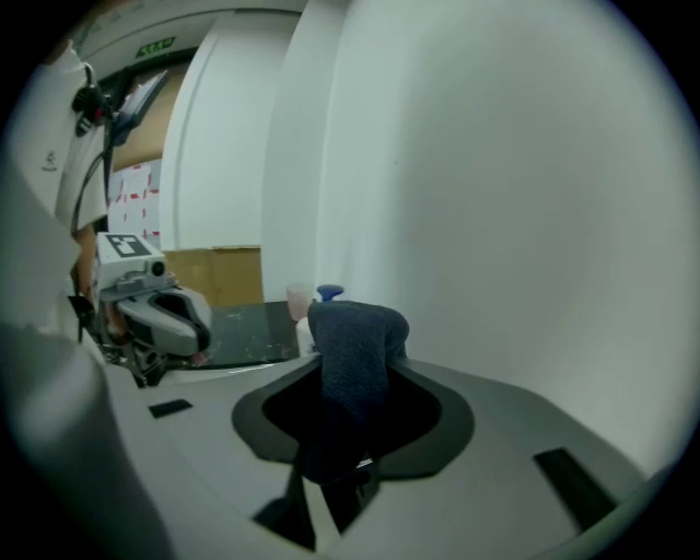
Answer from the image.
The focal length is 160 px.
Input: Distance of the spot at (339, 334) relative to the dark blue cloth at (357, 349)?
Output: 1.4cm
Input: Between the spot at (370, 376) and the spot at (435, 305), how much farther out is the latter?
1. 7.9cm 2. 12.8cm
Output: 1
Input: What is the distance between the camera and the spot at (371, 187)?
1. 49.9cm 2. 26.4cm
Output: 2
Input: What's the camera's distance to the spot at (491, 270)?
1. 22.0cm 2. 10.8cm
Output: 2
